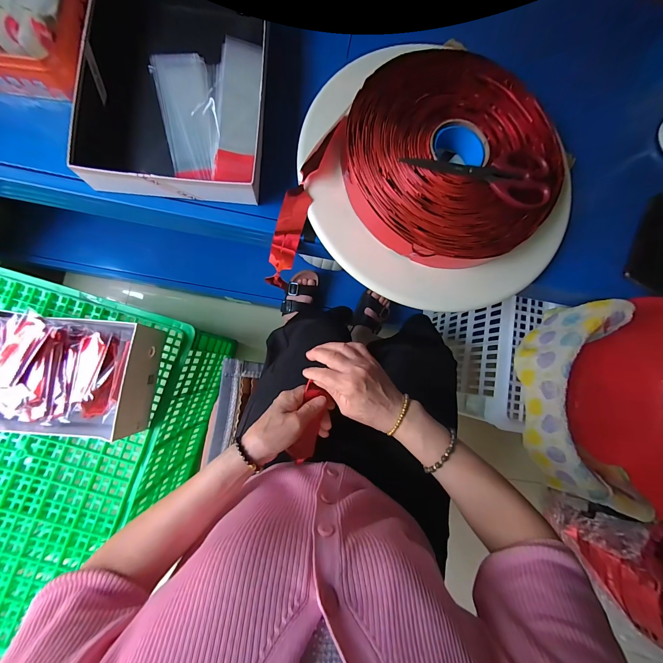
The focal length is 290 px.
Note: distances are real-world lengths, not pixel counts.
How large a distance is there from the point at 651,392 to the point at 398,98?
2.251ft

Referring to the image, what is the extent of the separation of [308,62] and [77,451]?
0.816 m

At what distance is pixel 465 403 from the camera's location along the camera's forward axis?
2.150 ft

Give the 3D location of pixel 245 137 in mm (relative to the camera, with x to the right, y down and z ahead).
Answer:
(-120, -271, 403)

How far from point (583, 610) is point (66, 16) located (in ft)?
2.697

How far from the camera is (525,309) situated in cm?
57.5

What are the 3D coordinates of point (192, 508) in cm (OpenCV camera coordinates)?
(-14.7, 18.6, 30.4)

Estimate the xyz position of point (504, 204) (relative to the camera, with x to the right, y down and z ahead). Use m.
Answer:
(0.227, -0.167, 0.380)

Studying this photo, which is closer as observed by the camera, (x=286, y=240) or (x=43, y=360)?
(x=286, y=240)

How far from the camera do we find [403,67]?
1.275ft

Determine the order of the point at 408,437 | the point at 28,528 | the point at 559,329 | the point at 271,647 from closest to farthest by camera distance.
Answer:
the point at 271,647, the point at 408,437, the point at 559,329, the point at 28,528

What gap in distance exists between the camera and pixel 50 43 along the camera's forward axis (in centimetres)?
35.3

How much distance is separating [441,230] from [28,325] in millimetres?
658

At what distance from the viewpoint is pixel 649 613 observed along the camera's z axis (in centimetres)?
72.1

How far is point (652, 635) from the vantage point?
72.2cm

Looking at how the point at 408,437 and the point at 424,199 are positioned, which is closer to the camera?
the point at 408,437

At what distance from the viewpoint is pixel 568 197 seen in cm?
43.8

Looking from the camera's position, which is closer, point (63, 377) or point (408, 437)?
point (408, 437)

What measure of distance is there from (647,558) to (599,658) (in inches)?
35.30

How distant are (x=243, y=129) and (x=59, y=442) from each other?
0.678m

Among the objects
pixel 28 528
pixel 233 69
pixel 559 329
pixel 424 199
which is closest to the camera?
pixel 424 199

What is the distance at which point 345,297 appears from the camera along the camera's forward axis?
2.986 ft

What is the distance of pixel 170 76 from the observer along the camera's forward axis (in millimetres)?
403
